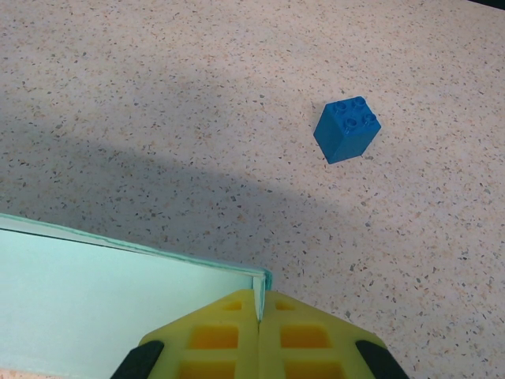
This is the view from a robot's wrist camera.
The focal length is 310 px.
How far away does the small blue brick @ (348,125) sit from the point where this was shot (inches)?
around 8.6 inches
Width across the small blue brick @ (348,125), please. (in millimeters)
around 49 millimeters
